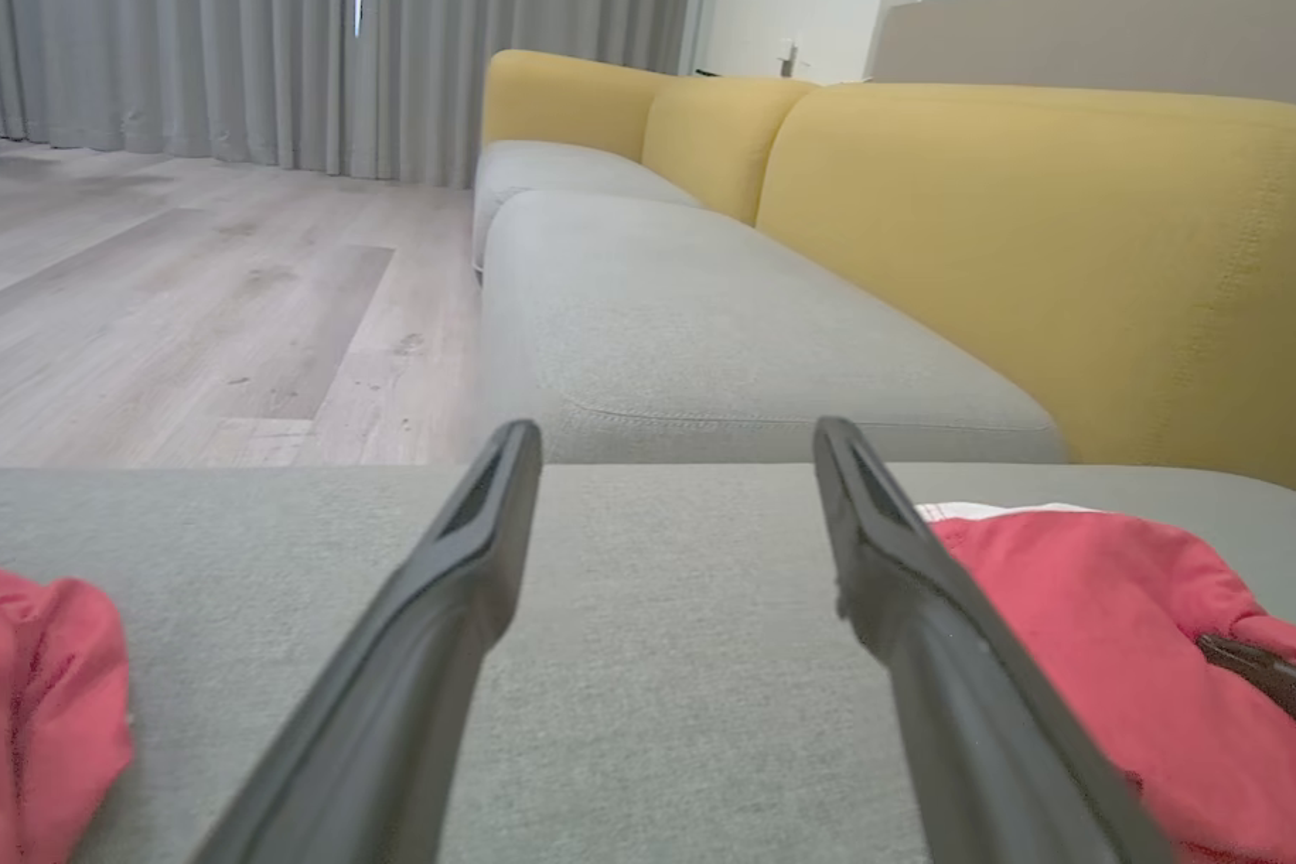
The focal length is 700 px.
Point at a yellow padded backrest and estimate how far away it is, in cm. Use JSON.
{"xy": [1159, 246], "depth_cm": 68.1}
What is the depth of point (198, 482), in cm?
32.6
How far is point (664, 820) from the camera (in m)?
0.192
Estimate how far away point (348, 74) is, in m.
3.103
